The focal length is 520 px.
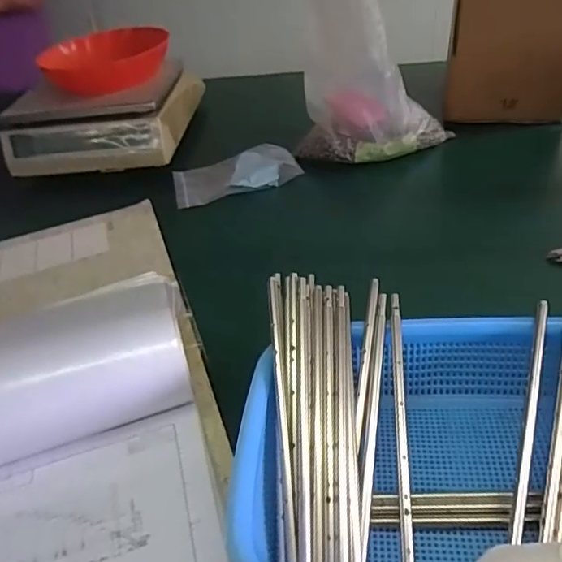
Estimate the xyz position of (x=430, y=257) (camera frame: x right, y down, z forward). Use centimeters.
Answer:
(21.6, -3.3, 75.8)

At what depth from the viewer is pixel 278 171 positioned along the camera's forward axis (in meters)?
0.75

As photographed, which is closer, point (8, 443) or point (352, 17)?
point (8, 443)

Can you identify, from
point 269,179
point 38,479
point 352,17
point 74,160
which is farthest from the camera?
point 74,160

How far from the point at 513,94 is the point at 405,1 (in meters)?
0.34

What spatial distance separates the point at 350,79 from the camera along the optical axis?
69.4cm

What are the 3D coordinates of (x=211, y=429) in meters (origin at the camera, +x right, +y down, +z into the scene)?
(-0.057, 0.122, 0.431)

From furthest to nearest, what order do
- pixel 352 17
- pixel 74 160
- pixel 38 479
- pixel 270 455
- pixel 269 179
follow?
pixel 74 160 → pixel 269 179 → pixel 352 17 → pixel 38 479 → pixel 270 455

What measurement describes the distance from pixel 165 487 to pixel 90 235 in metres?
0.41

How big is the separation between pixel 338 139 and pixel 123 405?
497 millimetres

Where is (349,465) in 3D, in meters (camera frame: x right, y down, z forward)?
(0.044, 0.120, 0.340)

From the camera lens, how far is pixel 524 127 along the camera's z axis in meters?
0.79

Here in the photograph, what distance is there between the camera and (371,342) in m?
0.39

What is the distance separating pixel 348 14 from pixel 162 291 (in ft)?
1.37

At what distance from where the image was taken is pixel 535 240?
0.76m

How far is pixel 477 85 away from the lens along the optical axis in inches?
30.12

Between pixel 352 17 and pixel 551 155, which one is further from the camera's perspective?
pixel 551 155

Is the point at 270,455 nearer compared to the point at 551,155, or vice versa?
the point at 270,455

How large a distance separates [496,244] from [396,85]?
267 millimetres

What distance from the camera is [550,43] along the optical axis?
2.318ft

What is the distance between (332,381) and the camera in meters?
0.37

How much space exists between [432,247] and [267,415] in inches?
18.82

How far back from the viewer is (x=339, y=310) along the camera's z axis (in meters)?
0.40
